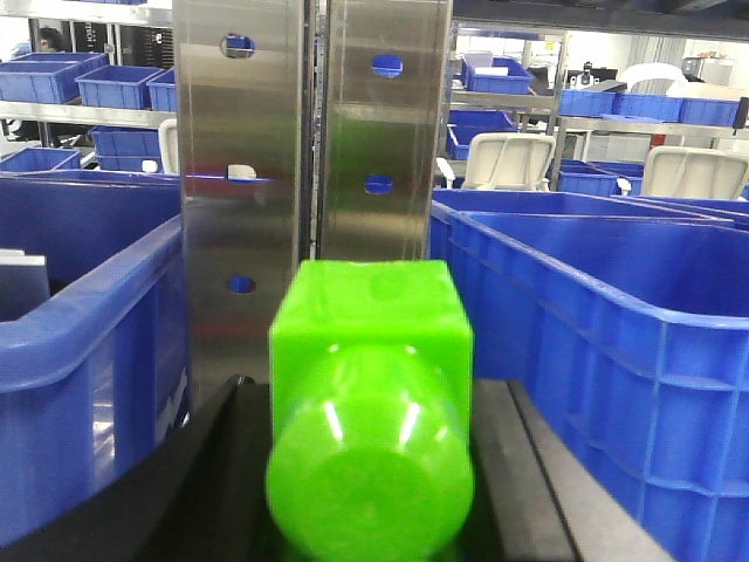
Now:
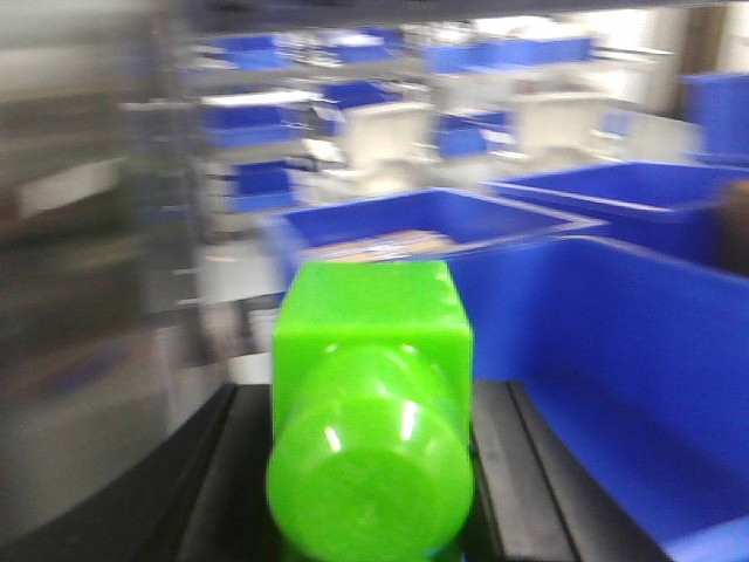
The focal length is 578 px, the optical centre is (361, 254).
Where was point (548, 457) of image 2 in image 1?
on the gripper
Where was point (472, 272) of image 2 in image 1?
[600, 239]
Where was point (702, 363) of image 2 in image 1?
out of view
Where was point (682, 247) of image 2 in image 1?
out of view
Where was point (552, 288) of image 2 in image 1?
[678, 274]
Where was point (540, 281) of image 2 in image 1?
[666, 264]
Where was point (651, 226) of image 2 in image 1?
out of view
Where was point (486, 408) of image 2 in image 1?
on the gripper
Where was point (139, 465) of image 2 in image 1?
on the gripper
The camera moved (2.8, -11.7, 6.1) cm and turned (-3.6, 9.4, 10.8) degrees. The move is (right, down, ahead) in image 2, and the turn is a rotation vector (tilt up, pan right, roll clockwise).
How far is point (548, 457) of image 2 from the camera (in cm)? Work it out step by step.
Same point in image 1: it moves with the camera, so can't triangulate
Depth by eye ≈ 8.8 cm
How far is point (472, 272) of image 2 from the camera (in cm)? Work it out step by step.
Same point in image 1: (600, 239)
Lens distortion: small
With the camera's turn undone = (600, 239) rotated by (3.6, -9.4, -10.8) degrees = (487, 170)
Parallax in y = 170 - 272 = -102 px
Pixels from centre = 170 - 254 = -84 px
Depth = (focal length * move down - pixels from centre * move ahead) / parallax = (578 * (-11.7) - (-84) * 6.1) / (-102) = (-6762.6 - (-512.4)) / (-102) = -6250.2 / (-102) = 61.3 cm
